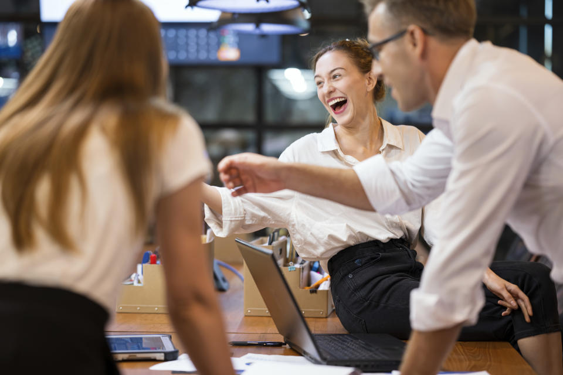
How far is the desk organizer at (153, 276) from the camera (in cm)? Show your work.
Edge pixels: (119, 312), (205, 234)
Physical size parallel to the image plane ≈ 32.9 cm
Apparent size = √((205 − 119)² + (312 − 234)²) = 116 px
Focal length ≈ 1170 px
Distance = focal length × physical size ÷ apparent size = 1170 × 32.9 ÷ 116 = 331.8 cm
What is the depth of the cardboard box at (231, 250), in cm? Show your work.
Edge pixels: (213, 239), (251, 239)
Physical size parallel to the image plane ≈ 13.1 cm
Apparent size = 251 − 213 = 38 px
Distance = focal length × physical size ÷ apparent size = 1170 × 13.1 ÷ 38 = 403.3 cm
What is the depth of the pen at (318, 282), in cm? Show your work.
Edge pixels: (305, 289), (329, 275)
Physical size parallel to the image plane ≈ 8.0 cm
Apparent size = √((329 − 305)² + (289 − 275)²) = 28 px
Distance = focal length × physical size ÷ apparent size = 1170 × 8.0 ÷ 28 = 334.3 cm
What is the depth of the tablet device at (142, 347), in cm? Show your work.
Edge pixels: (110, 350), (178, 350)
Physical size parallel to the image plane ≈ 15.9 cm
Apparent size = 178 − 110 = 68 px
Distance = focal length × physical size ÷ apparent size = 1170 × 15.9 ÷ 68 = 273.6 cm
